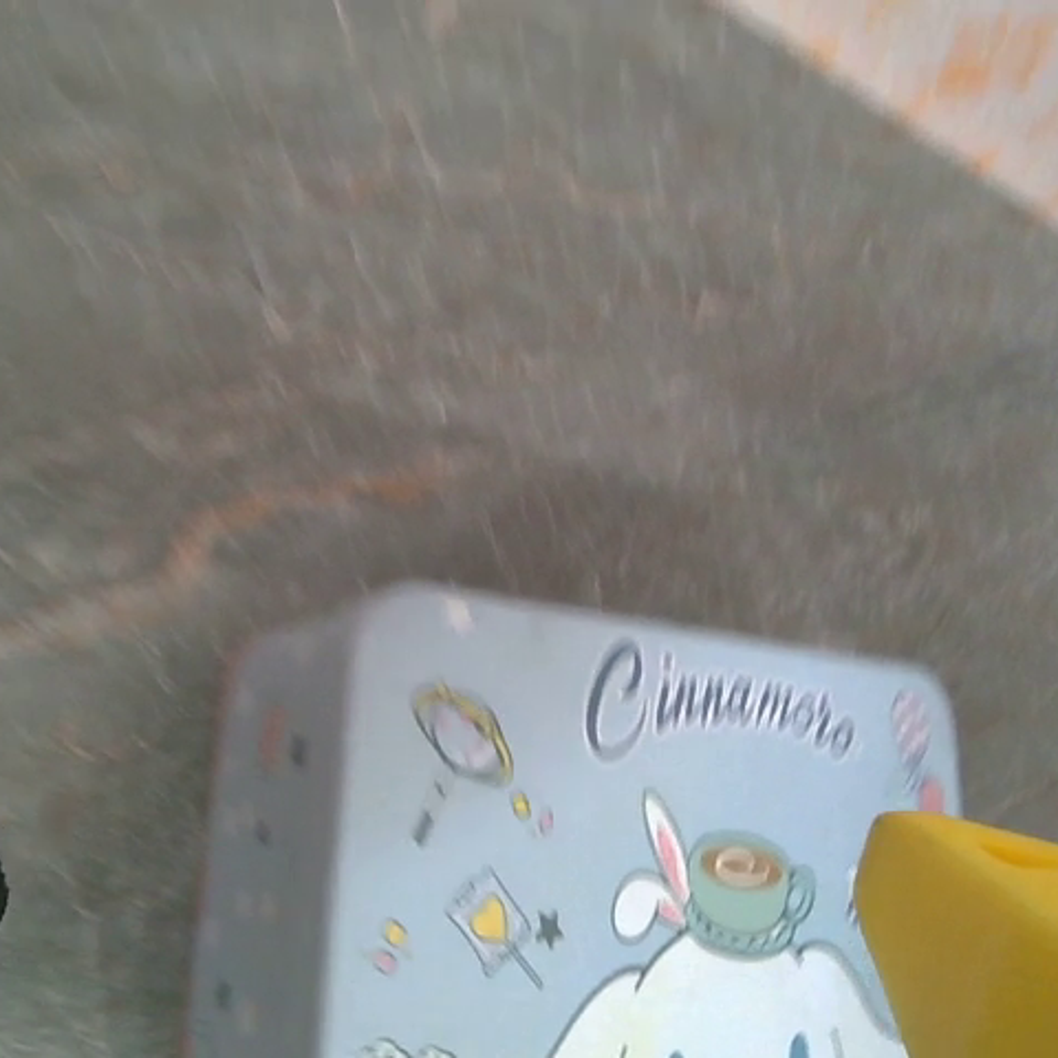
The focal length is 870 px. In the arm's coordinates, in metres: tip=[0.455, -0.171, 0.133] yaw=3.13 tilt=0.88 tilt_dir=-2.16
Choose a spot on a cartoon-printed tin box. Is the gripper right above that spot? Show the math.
Cartoon-printed tin box: pixel (521, 827)
Where the gripper would land: (138, 801)
Offset right in the image ≈ 0.046 m
Offset up in the image ≈ -0.002 m
Image right, in the arm's axes = (cos(yaw), sin(yaw)) = (cos(3.13), sin(3.13)) = (-1.000, 0.012)
Image up, in the arm's axes = (-sin(yaw), cos(yaw)) = (-0.012, -1.000)
Move = offset right × image right + offset up × image up = 0.046 × (-1.000, 0.012) + (-0.002) × (-0.012, -1.000) = (-0.046, 0.003) m
Target = tip + move = (0.455, -0.171) + (-0.046, 0.003) = (0.409, -0.168) m
Distance to move = √((-0.046)² + 0.003²) = 0.046 m
Lined up (within 0.02 m)? 0.046 ≥ 0.02, so no
